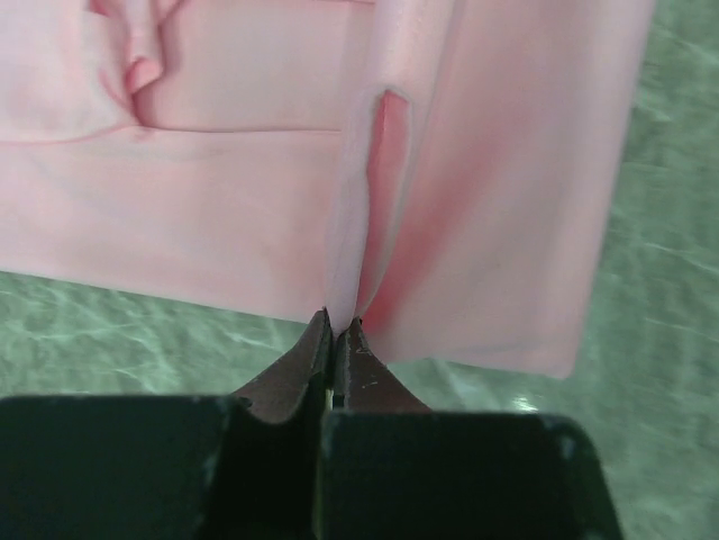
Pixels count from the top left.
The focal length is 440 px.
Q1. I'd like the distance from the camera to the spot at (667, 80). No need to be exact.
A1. 188 millimeters

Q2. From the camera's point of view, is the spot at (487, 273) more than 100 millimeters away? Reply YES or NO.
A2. YES

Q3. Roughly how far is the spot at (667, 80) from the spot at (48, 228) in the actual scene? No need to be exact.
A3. 309 millimeters

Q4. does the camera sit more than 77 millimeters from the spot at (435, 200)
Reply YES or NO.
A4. YES

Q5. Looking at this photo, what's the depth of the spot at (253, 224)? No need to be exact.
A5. 216 millimeters

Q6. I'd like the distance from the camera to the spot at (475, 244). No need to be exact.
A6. 195 millimeters

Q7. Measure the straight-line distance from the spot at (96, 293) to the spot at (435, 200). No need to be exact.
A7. 184 millimeters

